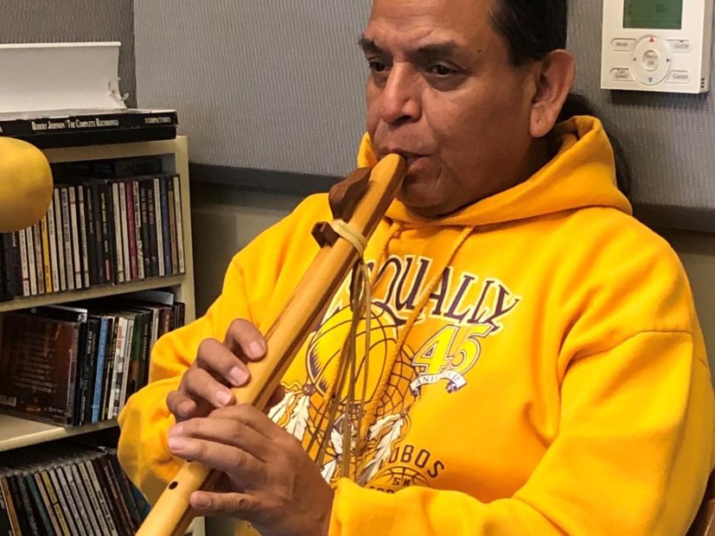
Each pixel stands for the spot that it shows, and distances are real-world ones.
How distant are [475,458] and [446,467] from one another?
0.03 m

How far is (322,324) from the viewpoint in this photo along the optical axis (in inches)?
48.2

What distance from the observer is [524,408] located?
1.06m

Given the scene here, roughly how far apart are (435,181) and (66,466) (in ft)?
2.65

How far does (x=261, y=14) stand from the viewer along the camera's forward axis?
1.62 meters

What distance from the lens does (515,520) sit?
965 mm

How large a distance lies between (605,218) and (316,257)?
1.01ft

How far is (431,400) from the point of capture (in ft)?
3.61

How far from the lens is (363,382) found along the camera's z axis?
111 centimetres

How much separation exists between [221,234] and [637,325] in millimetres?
924

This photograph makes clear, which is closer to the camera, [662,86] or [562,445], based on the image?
[562,445]

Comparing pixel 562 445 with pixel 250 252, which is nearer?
pixel 562 445

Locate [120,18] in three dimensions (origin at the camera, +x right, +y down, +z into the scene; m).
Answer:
(-0.38, -0.40, 1.85)

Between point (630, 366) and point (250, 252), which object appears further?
point (250, 252)

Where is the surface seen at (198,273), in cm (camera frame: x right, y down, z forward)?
(-26, 1, 186)

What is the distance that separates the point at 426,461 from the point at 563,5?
1.62 ft

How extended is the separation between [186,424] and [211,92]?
89cm

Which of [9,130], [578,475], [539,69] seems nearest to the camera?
[578,475]

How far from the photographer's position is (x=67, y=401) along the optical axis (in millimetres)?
1641

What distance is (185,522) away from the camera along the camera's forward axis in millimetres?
861

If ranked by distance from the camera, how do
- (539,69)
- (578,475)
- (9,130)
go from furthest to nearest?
(9,130) > (539,69) > (578,475)

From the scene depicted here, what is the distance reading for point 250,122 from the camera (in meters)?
1.65

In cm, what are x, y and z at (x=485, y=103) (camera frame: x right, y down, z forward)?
(13, -16, 113)
